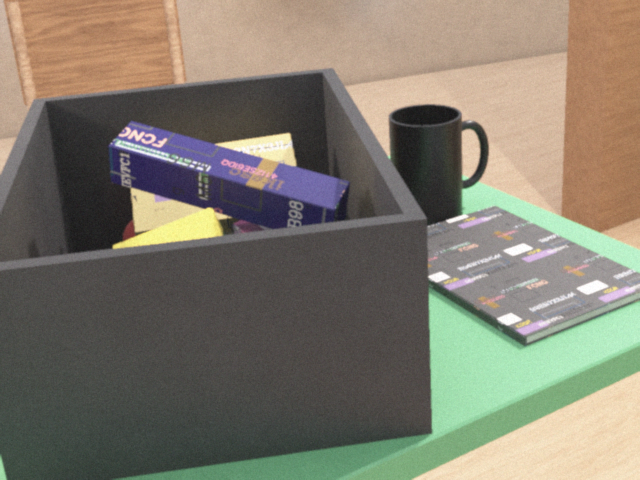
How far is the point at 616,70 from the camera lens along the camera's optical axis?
8.885 feet

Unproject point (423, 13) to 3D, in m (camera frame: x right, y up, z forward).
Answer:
(0.471, 1.030, 4.481)

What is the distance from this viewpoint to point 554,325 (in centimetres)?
82.3

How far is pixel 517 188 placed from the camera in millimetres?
3252

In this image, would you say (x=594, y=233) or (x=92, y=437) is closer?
(x=92, y=437)

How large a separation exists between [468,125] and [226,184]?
35.8 centimetres

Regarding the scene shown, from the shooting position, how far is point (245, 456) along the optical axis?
2.291 feet

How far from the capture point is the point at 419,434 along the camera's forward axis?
0.712m

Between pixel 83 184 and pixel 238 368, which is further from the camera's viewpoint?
pixel 83 184

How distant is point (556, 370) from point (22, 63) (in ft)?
6.552

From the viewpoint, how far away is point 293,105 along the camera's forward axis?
1.001m

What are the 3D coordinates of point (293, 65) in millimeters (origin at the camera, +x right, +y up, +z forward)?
(-118, 777, 4389)

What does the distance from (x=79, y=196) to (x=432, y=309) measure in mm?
385

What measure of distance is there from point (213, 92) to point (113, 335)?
0.400 m

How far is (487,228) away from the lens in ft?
3.305

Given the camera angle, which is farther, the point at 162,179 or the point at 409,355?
the point at 162,179

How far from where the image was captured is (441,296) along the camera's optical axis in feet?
2.958
